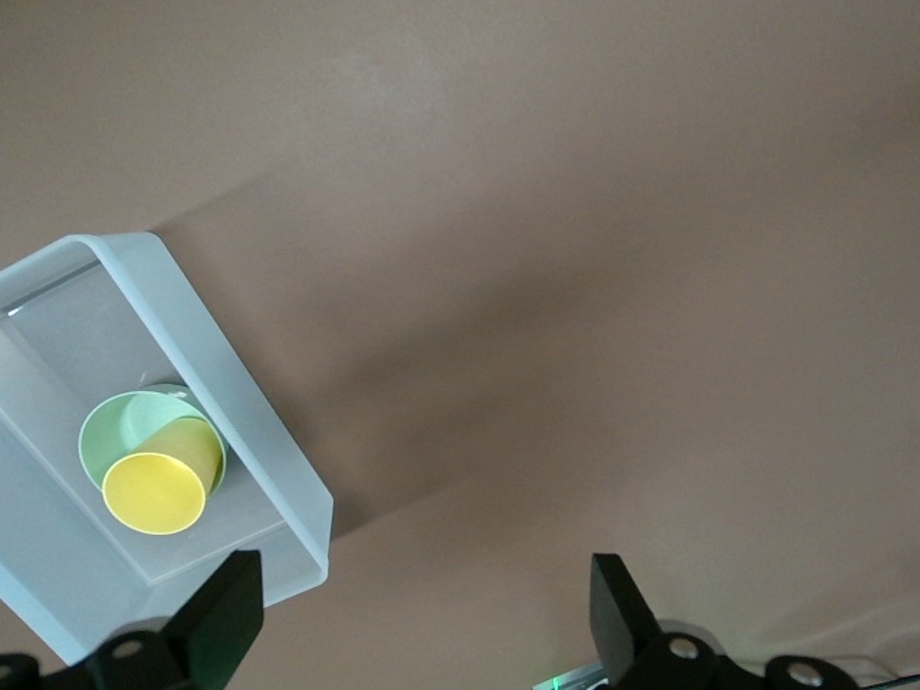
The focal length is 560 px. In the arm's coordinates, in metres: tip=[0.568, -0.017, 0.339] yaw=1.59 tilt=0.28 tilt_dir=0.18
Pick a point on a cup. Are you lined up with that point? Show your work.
Cup: pixel (158, 489)
Where the gripper would land: (432, 280)
Gap right in the image ≈ -0.224 m
Gap up in the image ≈ -0.138 m
Image right, in the arm's axes = (cos(yaw), sin(yaw)) = (cos(1.59), sin(1.59)) = (-0.019, 1.000)
Image up, in the arm's axes = (-sin(yaw), cos(yaw)) = (-1.000, -0.019)
Move = gap right · image right + gap up · image up = -0.224 · (-0.019, 1.000) + (-0.138) · (-1.000, -0.019) = (0.142, -0.221) m
Target = tip + move = (0.568, -0.017) + (0.142, -0.221) = (0.710, -0.238) m
Distance to move = √(0.142² + (-0.221)²) = 0.263 m
Lined up (within 0.02 m)? 0.263 ≥ 0.02, so no
